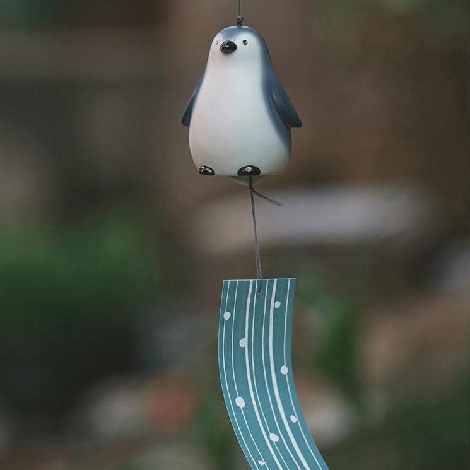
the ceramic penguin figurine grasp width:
5.3 centimeters
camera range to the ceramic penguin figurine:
59.4 centimeters
